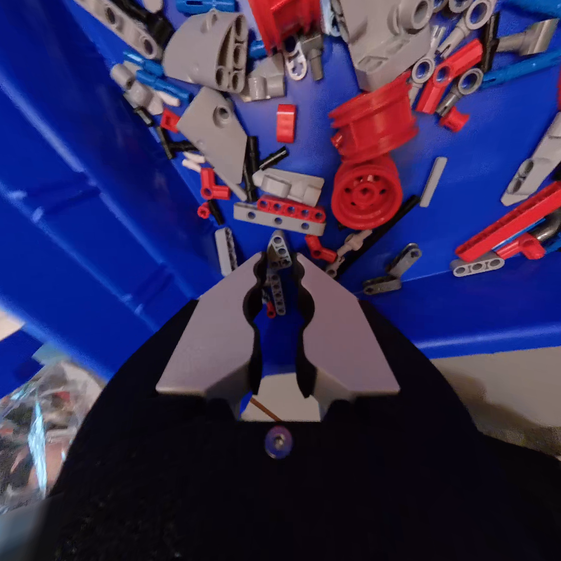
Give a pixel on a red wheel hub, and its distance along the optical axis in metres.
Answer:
(366, 194), 0.116 metres

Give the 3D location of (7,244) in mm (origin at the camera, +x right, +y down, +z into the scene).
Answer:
(-85, -11, 73)

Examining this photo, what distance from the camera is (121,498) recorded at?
1.66 inches

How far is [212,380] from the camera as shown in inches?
2.59

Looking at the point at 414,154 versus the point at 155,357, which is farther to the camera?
the point at 414,154

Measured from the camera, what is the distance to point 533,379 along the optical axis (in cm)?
19.2

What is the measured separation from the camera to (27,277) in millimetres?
75

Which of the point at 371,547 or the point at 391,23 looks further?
the point at 391,23

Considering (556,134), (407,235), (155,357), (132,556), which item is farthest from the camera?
(407,235)

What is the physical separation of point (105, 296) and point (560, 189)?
200 millimetres

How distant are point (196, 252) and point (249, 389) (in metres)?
0.090

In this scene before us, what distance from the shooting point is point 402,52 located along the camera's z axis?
8.3 centimetres

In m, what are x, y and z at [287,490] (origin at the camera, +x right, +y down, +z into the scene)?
(0.001, 0.039, 0.043)

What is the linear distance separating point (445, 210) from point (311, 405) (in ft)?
0.832

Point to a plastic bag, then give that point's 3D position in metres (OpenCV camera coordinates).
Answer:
[27, 425], at (-0.376, 0.215, 0.350)

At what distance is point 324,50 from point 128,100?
0.095 m

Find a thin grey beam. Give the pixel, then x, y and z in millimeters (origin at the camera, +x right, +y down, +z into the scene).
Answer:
(278, 292), at (-2, 9, 170)

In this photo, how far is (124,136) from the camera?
111 mm

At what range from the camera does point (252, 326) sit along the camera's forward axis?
0.278 feet

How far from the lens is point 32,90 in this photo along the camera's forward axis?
8.4 centimetres
